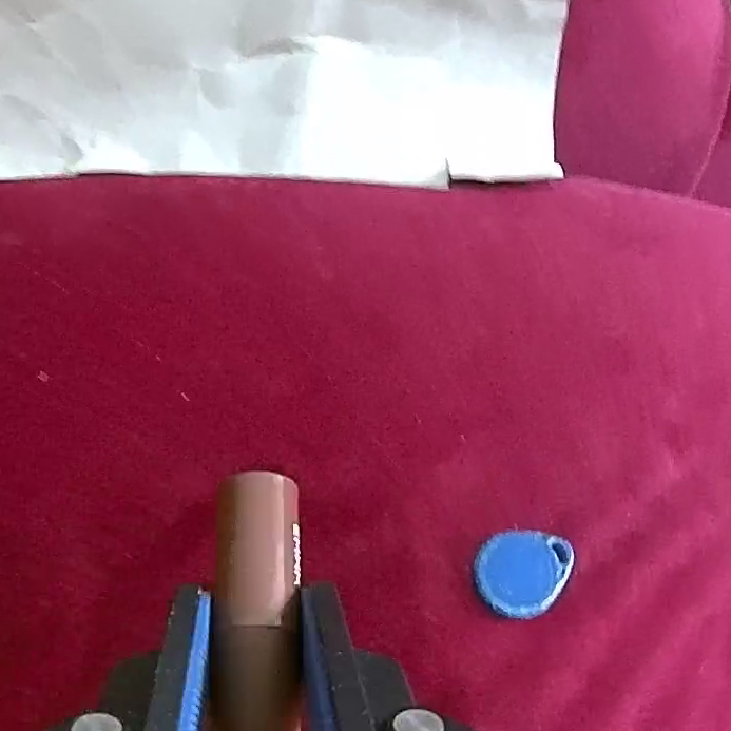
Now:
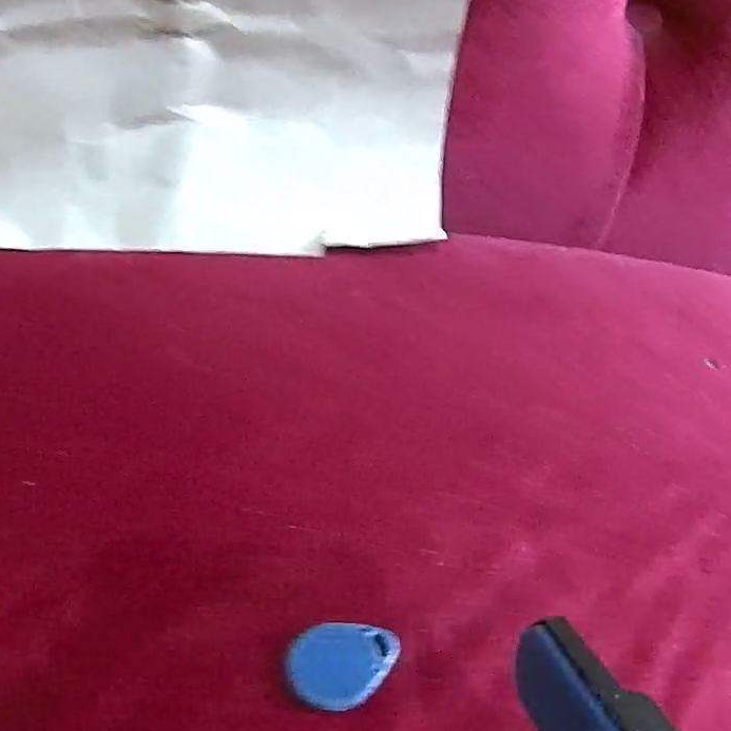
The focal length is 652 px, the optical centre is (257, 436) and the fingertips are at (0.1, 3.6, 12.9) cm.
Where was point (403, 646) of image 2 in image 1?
[577, 554]
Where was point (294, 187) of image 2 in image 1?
[417, 119]
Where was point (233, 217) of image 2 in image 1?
[357, 147]
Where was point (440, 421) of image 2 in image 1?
[581, 344]
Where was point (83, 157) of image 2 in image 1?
[203, 83]
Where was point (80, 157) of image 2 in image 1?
[200, 83]
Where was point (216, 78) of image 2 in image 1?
[340, 10]
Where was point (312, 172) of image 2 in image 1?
[433, 105]
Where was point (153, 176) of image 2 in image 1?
[275, 104]
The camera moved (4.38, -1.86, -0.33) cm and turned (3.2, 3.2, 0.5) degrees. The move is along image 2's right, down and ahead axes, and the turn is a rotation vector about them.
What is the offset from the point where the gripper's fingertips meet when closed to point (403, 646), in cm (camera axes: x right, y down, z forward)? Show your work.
Match in image 1: (577, 554)
Lens distortion: too large to triangulate
Depth ≈ 18.9 cm
Right of the camera ≈ 4.5 cm
Down from the camera ≈ 6.4 cm
Offset = (right, down, depth) - fingertips = (4.5, 6.4, 18.9) - (0.1, 3.6, 12.9) = (4.4, 2.8, 6.0) cm
Between the fingers? no
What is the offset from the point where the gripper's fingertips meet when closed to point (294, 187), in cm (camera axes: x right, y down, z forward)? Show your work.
Match in image 1: (417, 119)
Lens distortion: too large to triangulate
Depth ≈ 31.1 cm
Right of the camera ≈ 1.9 cm
Down from the camera ≈ -12.6 cm
Offset = (right, down, depth) - fingertips = (1.9, -12.6, 31.1) - (0.1, 3.6, 12.9) = (1.8, -16.2, 18.2) cm
Between the fingers? no
